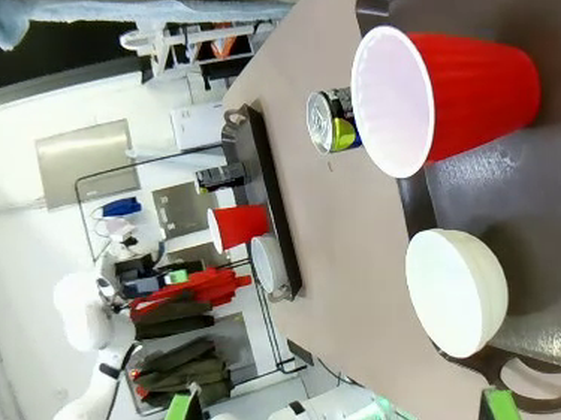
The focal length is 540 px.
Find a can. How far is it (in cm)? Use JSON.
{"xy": [331, 123], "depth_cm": 57.4}
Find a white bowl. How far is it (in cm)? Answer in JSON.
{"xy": [457, 284], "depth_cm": 42.5}
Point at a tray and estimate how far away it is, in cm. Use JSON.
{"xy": [551, 195], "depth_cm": 37.3}
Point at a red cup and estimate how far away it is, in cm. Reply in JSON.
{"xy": [434, 94], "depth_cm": 29.1}
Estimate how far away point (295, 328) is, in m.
1.161
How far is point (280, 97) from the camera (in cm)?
86.3
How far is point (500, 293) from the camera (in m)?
0.416
